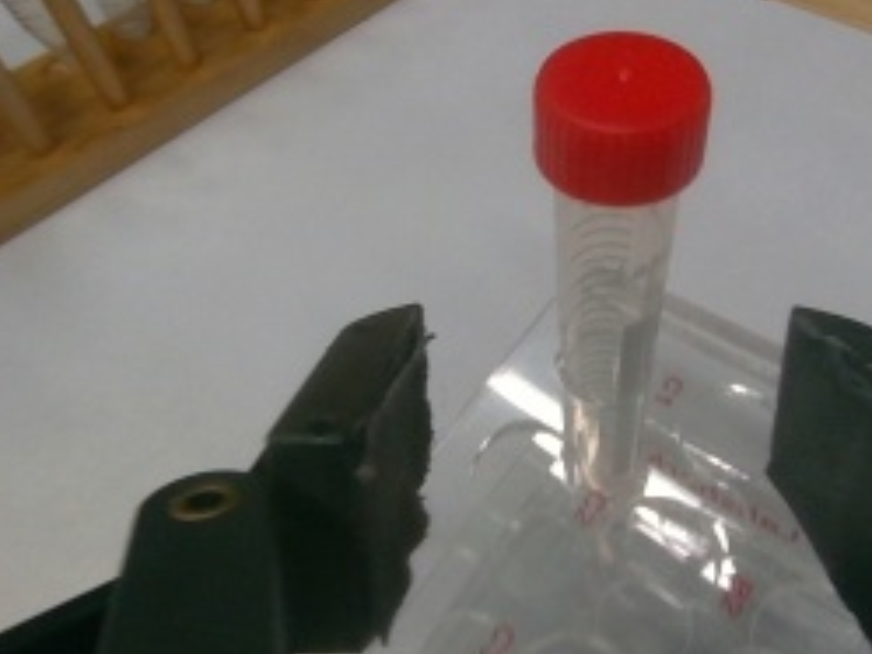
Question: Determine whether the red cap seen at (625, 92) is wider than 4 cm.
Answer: No.

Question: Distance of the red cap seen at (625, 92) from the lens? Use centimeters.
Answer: 8.5 cm.

